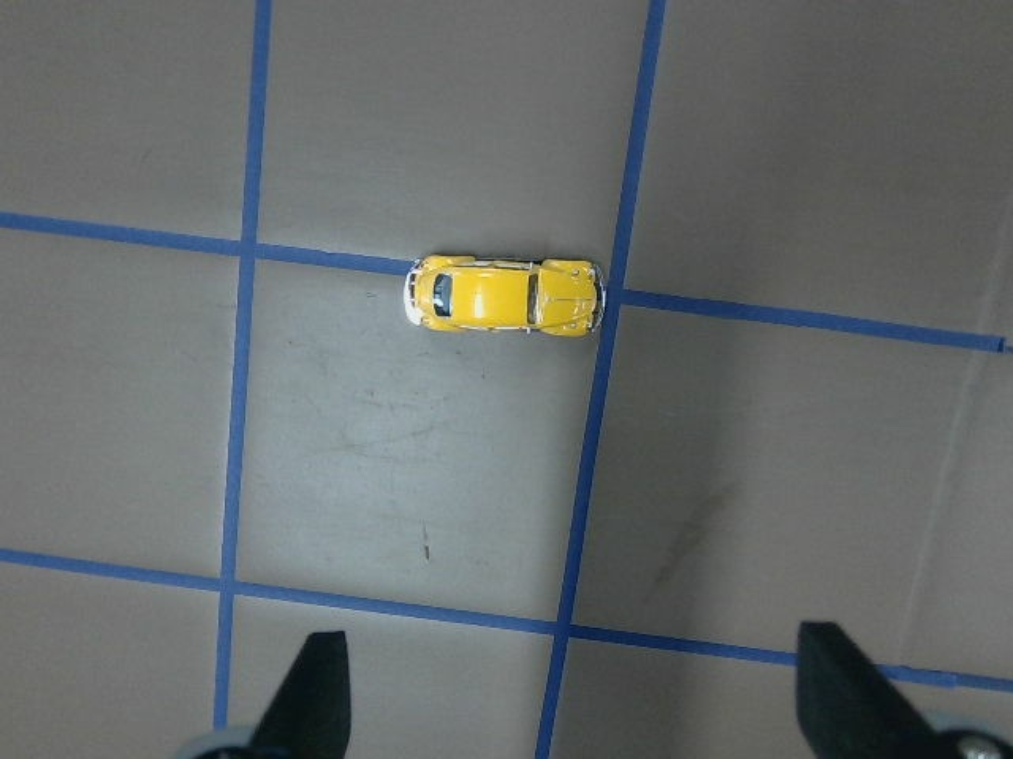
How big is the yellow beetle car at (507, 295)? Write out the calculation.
Real span: about 12.7 cm
Edge pixels: (404, 291), (603, 299)
Apparent span = sqrt((603 - 404)^2 + (299 - 291)^2) = 199 px
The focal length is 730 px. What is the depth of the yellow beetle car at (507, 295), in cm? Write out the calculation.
Depth = focal length * real span / apparent span = 730 * 12.7 / 199 = 46.6 cm
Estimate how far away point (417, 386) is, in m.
0.492
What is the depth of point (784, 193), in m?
0.461
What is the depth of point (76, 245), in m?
0.479
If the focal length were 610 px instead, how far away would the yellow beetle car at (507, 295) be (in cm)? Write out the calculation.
Depth = focal length * real span / apparent span = 610 * 12.7 / 199 = 38.9 cm
